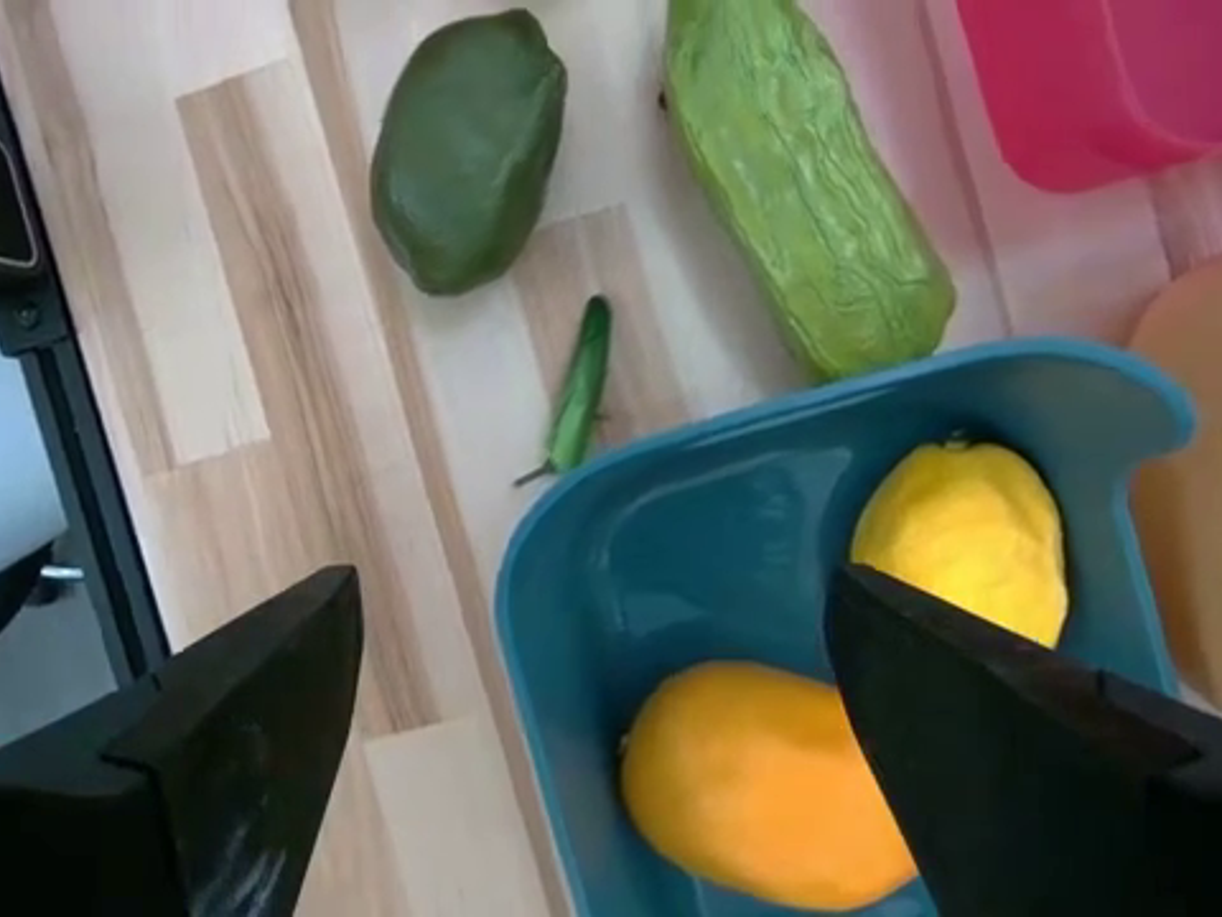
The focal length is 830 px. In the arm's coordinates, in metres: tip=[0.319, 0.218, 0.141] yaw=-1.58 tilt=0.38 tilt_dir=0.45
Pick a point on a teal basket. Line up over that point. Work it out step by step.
Teal basket: at (675, 548)
Where the gripper would land: (640, 517)
Gap right in the picture ≈ 0.011 m
Gap up in the picture ≈ -0.009 m
Picture right, in the arm's axes = (cos(yaw), sin(yaw)) = (cos(-1.58), sin(-1.58)) = (-0.009, -1.000)
Picture up, in the arm's axes = (-sin(yaw), cos(yaw)) = (1.000, -0.009)
Move = gap right × picture right + gap up × picture up = 0.011 × (-0.009, -1.000) + (-0.009) × (1.000, -0.009) = (-0.009, -0.011) m
New position = tip + move = (0.319, 0.218) + (-0.009, -0.011) = (0.310, 0.207) m
Length of the move = √((-0.009)² + (-0.011)²) = 0.014 m
Lined up before moving (within 0.02 m)? 0.014 < 0.02, so yes
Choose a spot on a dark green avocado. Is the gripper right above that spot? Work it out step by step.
Dark green avocado: at (467, 149)
Where the gripper would land: (640, 517)
Gap right in the picture ≈ -0.041 m
Gap up in the picture ≈ 0.095 m
Picture right, in the arm's axes = (cos(yaw), sin(yaw)) = (cos(-1.58), sin(-1.58)) = (-0.009, -1.000)
Picture up, in the arm's axes = (-sin(yaw), cos(yaw)) = (1.000, -0.009)
Move = gap right × picture right + gap up × picture up = -0.041 × (-0.009, -1.000) + 0.095 × (1.000, -0.009) = (0.095, 0.040) m
New position = tip + move = (0.319, 0.218) + (0.095, 0.040) = (0.414, 0.258) m
Length of the move = √(0.095² + 0.040²) = 0.103 m
Lined up (within 0.02 m)? 0.103 ≥ 0.02, so no
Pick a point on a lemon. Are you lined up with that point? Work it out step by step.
Lemon: at (958, 531)
Where the gripper would land: (640, 517)
Gap right in the picture ≈ 0.076 m
Gap up in the picture ≈ 0.002 m
Picture right, in the arm's axes = (cos(yaw), sin(yaw)) = (cos(-1.58), sin(-1.58)) = (-0.009, -1.000)
Picture up, in the arm's axes = (-sin(yaw), cos(yaw)) = (1.000, -0.009)
Move = gap right × picture right + gap up × picture up = 0.076 × (-0.009, -1.000) + 0.002 × (1.000, -0.009) = (0.001, -0.076) m
New position = tip + move = (0.319, 0.218) + (0.001, -0.076) = (0.320, 0.142) m
Length of the move = √(0.001² + (-0.076)²) = 0.076 m
Lined up (within 0.02 m)? 0.076 ≥ 0.02, so no
